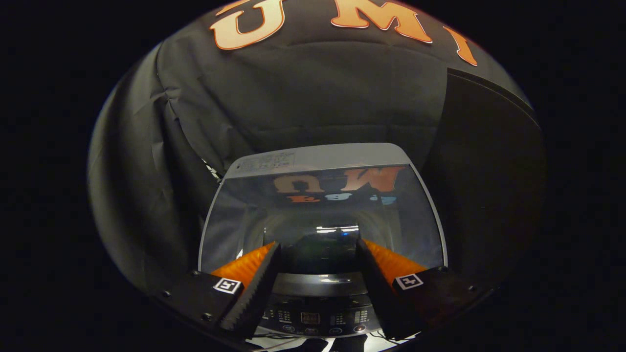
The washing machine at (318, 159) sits 12.3 inches from the camera.
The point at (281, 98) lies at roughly 20.5 inches from the camera.
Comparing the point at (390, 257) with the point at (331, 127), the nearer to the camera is the point at (390, 257).
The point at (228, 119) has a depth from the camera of 23.2 inches.
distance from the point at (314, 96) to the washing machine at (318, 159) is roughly 14.3 inches
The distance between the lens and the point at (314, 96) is 20.0 inches.
